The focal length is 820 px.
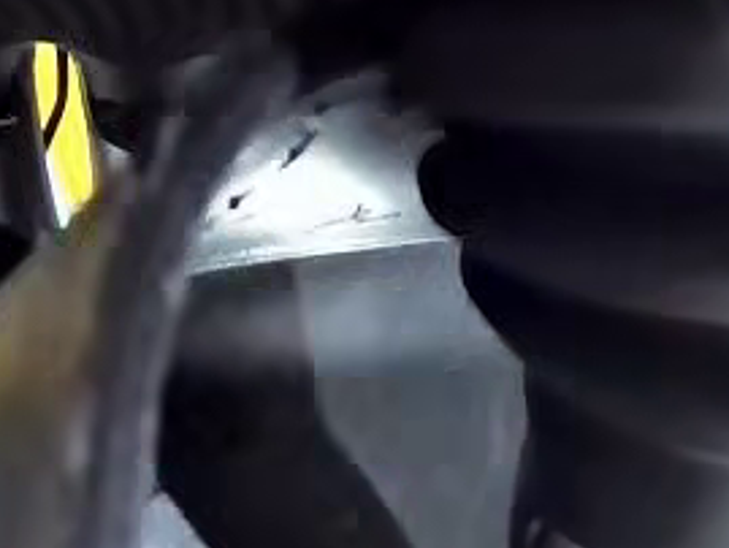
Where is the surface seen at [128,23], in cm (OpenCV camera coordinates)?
(-2.1, -2.1, 7.6)

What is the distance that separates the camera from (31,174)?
12.3 centimetres

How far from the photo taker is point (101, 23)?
7.8 cm

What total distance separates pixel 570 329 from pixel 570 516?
2.0cm

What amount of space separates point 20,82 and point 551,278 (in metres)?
0.08

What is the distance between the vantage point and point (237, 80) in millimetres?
63

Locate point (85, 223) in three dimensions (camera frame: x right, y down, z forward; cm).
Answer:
(-2.0, -0.3, 5.9)

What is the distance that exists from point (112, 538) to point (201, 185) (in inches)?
0.96

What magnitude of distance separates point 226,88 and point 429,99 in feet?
0.05

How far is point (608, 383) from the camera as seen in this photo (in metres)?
0.06

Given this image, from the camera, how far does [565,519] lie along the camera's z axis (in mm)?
73

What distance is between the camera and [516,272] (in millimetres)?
64

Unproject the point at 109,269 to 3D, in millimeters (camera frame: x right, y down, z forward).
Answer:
(-17, 0, 55)

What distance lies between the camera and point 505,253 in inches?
2.50

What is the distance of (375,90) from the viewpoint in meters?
0.07

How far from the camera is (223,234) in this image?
0.10 m

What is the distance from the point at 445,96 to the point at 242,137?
1.5cm
